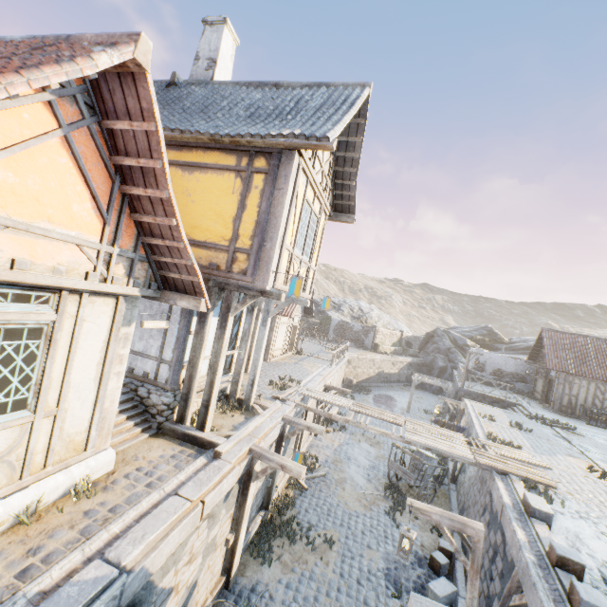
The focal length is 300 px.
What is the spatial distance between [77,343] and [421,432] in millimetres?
10413

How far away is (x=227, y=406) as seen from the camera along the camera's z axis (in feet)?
32.1

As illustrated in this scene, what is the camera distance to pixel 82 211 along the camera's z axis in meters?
4.19

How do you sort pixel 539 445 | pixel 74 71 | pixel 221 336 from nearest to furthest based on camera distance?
pixel 74 71, pixel 221 336, pixel 539 445

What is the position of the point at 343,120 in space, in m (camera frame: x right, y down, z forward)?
(0.90, -4.08, 6.78)

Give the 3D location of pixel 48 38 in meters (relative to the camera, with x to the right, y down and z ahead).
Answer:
(-3.16, -3.29, 3.77)

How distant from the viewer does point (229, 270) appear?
264 inches

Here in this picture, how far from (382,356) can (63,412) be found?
3187cm

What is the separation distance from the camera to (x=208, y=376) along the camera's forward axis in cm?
743

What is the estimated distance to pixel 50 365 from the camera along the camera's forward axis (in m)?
4.34

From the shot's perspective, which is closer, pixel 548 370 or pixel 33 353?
pixel 33 353

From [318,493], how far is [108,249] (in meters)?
11.5

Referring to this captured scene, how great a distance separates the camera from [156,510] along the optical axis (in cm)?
476

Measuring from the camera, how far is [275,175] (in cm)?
656

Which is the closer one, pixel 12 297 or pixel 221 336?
pixel 12 297

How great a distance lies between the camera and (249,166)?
22.0 ft

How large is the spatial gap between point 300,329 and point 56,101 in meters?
20.8

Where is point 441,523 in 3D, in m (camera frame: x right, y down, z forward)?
(2.91, 4.63, 6.41)

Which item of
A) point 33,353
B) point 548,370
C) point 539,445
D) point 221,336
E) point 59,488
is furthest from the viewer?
point 548,370

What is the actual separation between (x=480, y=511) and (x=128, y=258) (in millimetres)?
12066

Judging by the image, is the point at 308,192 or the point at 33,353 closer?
the point at 33,353

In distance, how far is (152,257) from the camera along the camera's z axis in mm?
5453

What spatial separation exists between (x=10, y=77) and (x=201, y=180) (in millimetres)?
4693
